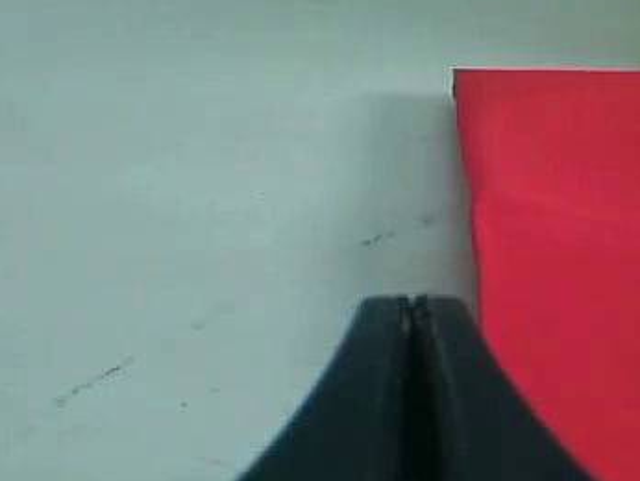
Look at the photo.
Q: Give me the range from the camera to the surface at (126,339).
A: 13.8 inches
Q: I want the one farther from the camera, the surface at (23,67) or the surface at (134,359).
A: The surface at (23,67)
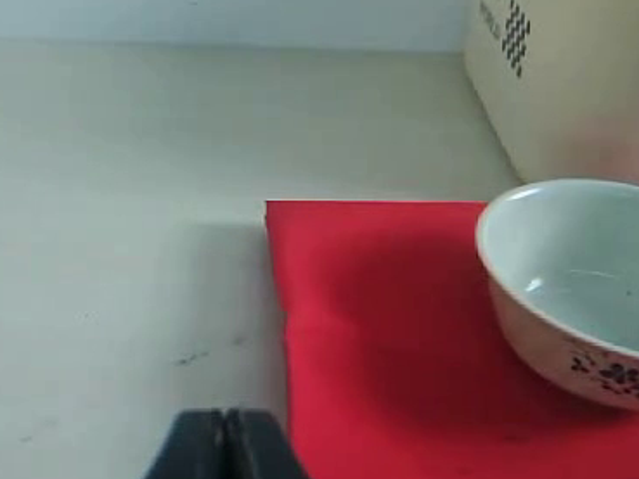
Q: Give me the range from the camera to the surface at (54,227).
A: 17.7 inches
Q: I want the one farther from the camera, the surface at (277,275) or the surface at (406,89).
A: The surface at (406,89)
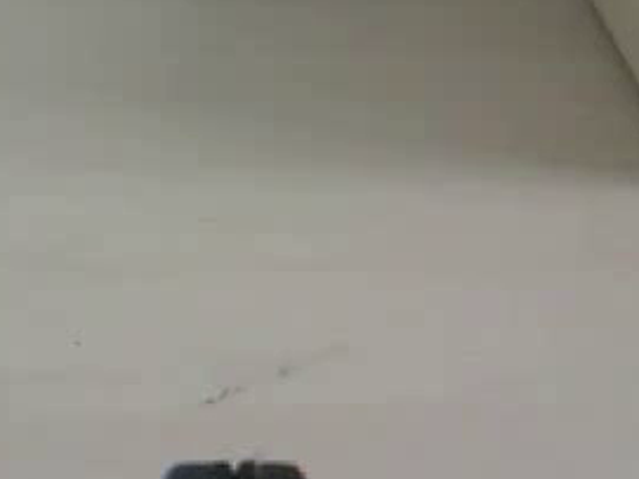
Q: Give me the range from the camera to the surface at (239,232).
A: 17.9 inches
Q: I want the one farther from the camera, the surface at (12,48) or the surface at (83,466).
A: The surface at (12,48)
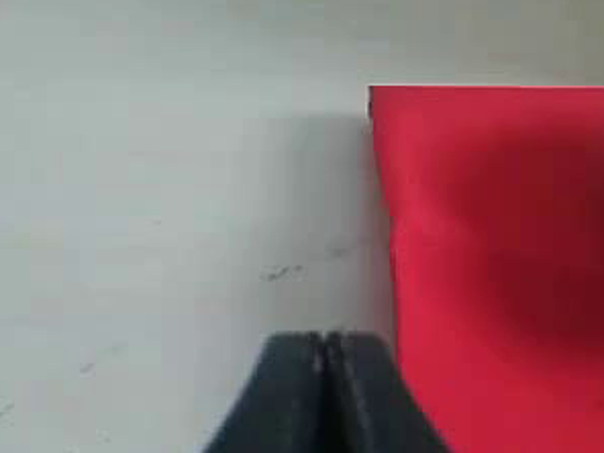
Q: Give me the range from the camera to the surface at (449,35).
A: 20.9 inches
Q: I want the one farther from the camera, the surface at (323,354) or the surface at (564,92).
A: The surface at (564,92)
